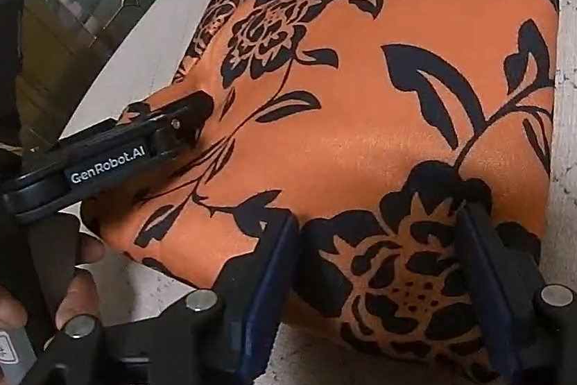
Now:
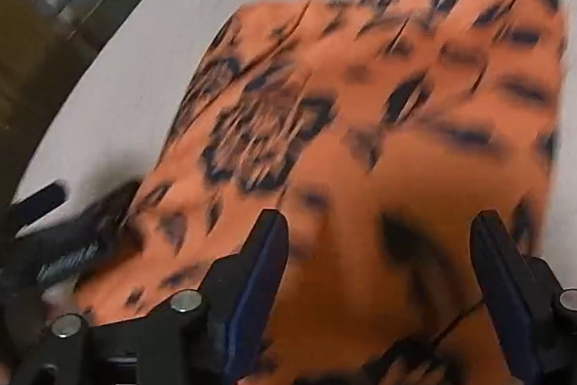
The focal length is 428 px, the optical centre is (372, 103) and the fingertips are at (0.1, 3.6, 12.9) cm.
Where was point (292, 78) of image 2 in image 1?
out of view
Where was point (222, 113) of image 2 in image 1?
[235, 25]
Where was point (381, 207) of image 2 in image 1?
[385, 44]
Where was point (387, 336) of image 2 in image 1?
[403, 158]
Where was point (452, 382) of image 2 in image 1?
[482, 203]
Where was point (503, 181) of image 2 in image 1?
[505, 9]
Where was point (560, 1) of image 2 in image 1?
out of view
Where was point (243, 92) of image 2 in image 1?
[254, 7]
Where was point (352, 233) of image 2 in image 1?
[359, 70]
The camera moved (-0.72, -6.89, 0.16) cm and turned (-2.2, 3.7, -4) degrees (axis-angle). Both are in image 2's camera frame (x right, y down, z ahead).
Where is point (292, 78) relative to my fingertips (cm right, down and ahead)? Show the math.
In image 1: out of view, so can't triangulate
Depth by eye ≈ 23.6 cm
Right of the camera = (x - centre x) · depth / focal length = (292 - 372) · 23.6 / 428 = -4.4 cm
Down from the camera = (y - centre y) · depth / focal length = (78 - 103) · 23.6 / 428 = -1.4 cm
Offset = (right, down, depth) - fingertips = (-4.4, -1.4, 23.6) - (0.1, 3.6, 12.9) = (-4.5, -5.0, 10.7) cm
Between the fingers? no
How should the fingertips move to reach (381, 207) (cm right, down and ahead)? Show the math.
In image 1: (385, 44)
Lens distortion: small
Without the rotation = (385, 44) rotated by (2.2, -3.7, 4) degrees = (362, 27)
Parallax in y = 27 - 207 = -180 px
Pixels from centre = 27 - 103 = -76 px
Depth = (focal length · move down - pixels from centre · move ahead) / parallax = (428 · (-6.89) - (-76) · 0.16) / (-180) = (-2948.92 - (-12.16)) / (-180) = -2936.76 / (-180) = 16.3 cm
Right of the camera = (x - centre x) · depth / focal length = (381 - 372) · 16.3 / 428 = 0.3 cm
Down from the camera = (y - centre y) · depth / focal length = (207 - 103) · 16.3 / 428 = 4.0 cm
Offset = (right, down, depth) - fingertips = (0.3, 4.0, 16.3) - (0.1, 3.6, 12.9) = (0.2, 0.4, 3.4) cm
Between the fingers? no
